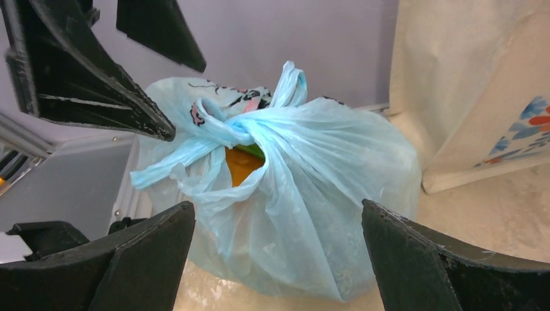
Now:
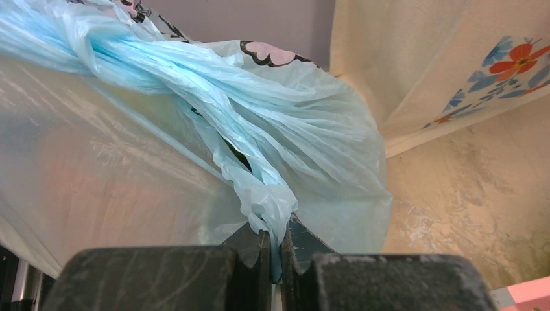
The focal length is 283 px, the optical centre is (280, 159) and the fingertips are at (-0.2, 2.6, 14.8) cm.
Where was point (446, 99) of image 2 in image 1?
[490, 144]
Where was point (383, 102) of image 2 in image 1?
[434, 142]
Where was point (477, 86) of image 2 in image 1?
[520, 135]
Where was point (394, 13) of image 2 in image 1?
[437, 71]
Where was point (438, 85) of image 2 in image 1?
[478, 132]
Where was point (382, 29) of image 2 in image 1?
[429, 82]
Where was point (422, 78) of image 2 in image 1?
[458, 128]
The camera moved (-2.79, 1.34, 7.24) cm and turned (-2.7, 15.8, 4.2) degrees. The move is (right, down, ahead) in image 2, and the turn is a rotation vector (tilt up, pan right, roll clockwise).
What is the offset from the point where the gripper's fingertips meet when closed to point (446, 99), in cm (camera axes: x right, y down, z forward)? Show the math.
In image 1: (490, 144)
Lens distortion: small
With the camera's turn undone = (490, 144) rotated by (2.7, -15.8, -4.2) degrees = (386, 123)
Parallax in x = 386 - 446 = -60 px
Pixels from centre = 386 - 280 = 106 px
Depth = (focal length * move right - pixels from centre * move ahead) / parallax = (283 * (-2.79) - 106 * 7.24) / (-60) = (-789.57 - 767.44) / (-60) = -1557.01 / (-60) = 26.0 cm
Right of the camera ≈ 15.5 cm
Down from the camera ≈ -5.6 cm
Offset = (right, down, depth) - fingertips = (15.5, -5.6, 26.0) - (-0.2, 2.6, 14.8) = (15.7, -8.2, 11.2) cm
Would closing now pinch that exact spot? no
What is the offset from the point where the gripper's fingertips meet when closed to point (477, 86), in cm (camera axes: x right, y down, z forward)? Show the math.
In image 1: (520, 135)
Lens distortion: small
With the camera's turn undone = (520, 135) rotated by (2.7, -15.8, -4.2) degrees = (408, 114)
Parallax in x = 408 - 477 = -69 px
Pixels from centre = 408 - 280 = 128 px
Depth = (focal length * move right - pixels from centre * move ahead) / parallax = (283 * (-2.79) - 128 * 7.24) / (-69) = (-789.57 - 926.72) / (-69) = -1716.29 / (-69) = 24.9 cm
Right of the camera ≈ 17.6 cm
Down from the camera ≈ -6.5 cm
Offset = (right, down, depth) - fingertips = (17.6, -6.5, 24.9) - (-0.2, 2.6, 14.8) = (17.8, -9.1, 10.1) cm
Would closing now pinch that exact spot? no
